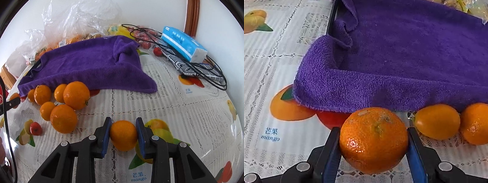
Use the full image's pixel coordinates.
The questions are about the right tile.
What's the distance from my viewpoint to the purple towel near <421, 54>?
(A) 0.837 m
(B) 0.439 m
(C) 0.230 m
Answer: C
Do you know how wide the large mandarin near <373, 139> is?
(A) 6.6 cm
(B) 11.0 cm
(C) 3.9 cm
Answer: C
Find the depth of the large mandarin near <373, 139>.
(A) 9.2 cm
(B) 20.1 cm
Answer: A
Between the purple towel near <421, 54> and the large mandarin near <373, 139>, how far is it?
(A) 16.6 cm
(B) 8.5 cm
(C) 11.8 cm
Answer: A
